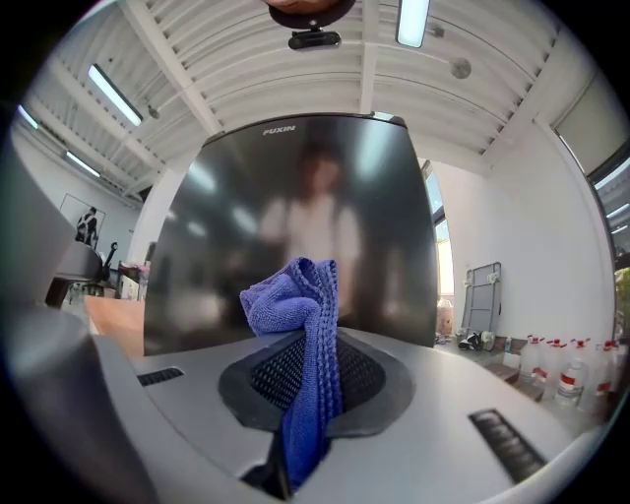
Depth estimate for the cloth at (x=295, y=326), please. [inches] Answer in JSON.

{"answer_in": 3.8}

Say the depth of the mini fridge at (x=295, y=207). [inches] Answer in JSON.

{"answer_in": 5.9}

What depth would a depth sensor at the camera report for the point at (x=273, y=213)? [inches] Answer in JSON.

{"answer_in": 6.0}

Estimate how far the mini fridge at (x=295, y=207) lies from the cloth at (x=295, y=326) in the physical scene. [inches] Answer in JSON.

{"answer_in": 4.5}

